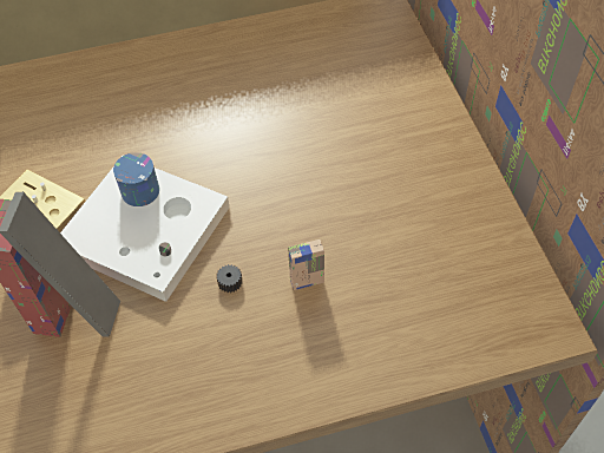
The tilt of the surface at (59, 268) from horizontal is 75 deg.
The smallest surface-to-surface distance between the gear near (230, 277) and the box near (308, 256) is 6 centimeters.
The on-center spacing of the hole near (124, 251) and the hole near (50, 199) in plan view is 15 centimeters.
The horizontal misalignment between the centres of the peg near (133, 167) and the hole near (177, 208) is 6 centimeters.
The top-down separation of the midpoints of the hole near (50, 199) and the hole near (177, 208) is 18 centimeters.
